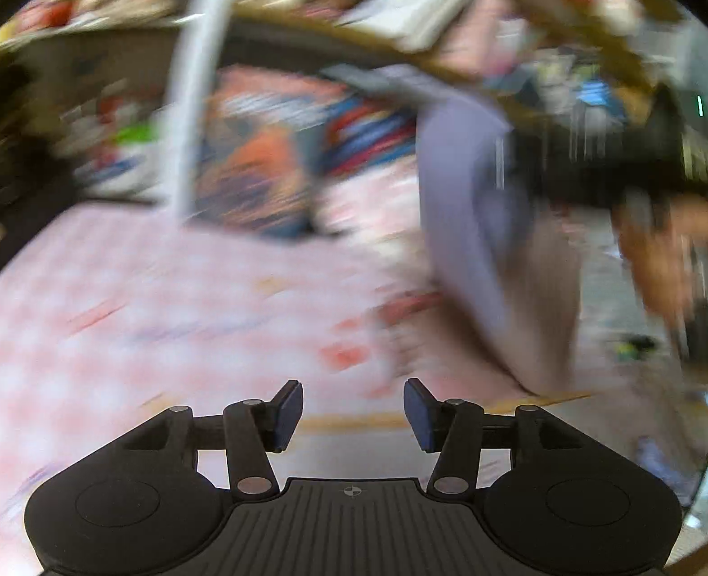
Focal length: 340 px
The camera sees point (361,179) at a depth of 49 centimetres.
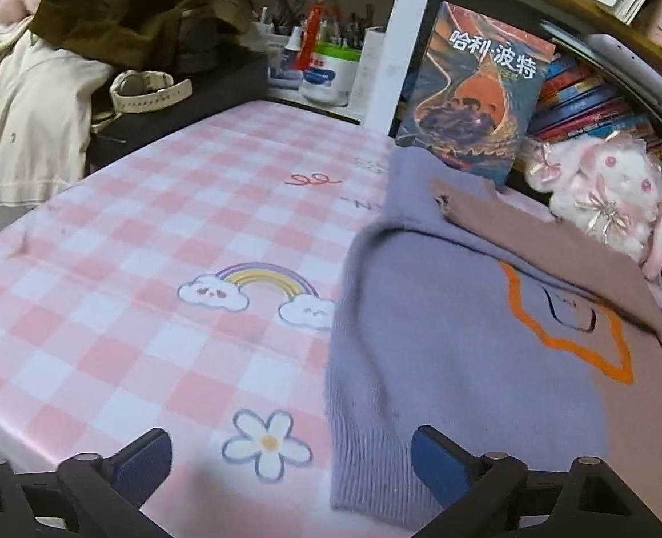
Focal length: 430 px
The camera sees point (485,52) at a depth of 50 centimetres.
